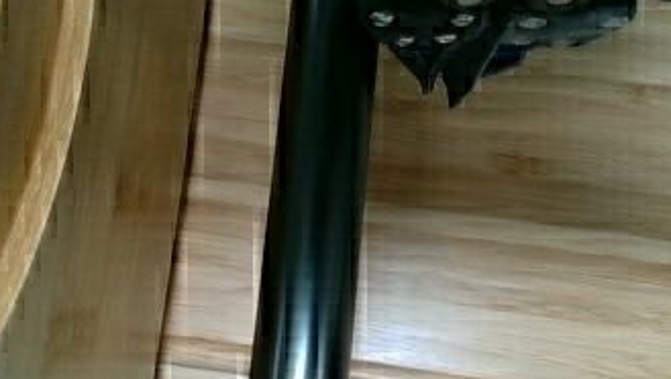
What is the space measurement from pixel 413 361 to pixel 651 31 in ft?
0.447

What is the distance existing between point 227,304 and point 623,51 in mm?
156

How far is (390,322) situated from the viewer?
0.204 metres

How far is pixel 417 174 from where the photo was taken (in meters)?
0.212

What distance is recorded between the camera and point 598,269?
20.5 centimetres

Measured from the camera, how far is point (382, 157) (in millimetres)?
213

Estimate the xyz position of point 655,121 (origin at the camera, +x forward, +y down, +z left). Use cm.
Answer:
(21.1, -2.2, -10.5)

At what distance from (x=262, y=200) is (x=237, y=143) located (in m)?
0.021

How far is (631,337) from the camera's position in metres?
0.201

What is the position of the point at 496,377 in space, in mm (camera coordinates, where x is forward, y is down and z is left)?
(201, 60, -51)

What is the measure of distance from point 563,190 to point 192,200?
0.122m

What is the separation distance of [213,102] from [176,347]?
0.081m

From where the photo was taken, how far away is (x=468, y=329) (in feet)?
0.667

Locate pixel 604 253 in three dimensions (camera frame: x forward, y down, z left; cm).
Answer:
(20.5, 2.1, -8.7)

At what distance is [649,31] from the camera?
21.6cm

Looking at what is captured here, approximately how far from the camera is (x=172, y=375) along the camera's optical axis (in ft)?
0.650

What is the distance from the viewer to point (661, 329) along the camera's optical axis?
20.0 cm
